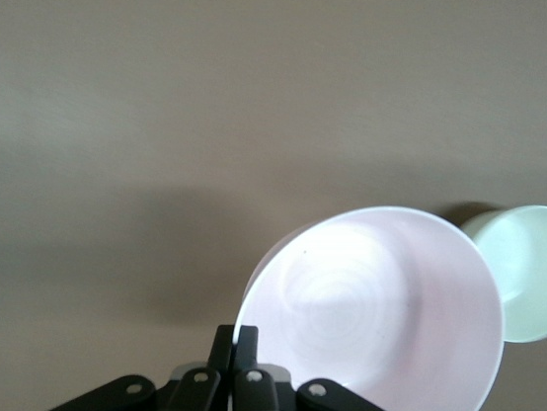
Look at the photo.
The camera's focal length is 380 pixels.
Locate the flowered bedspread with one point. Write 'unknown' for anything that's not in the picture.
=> unknown
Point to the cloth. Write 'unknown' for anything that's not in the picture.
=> unknown
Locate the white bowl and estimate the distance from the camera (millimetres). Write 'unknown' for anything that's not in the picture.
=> (529, 274), 347mm
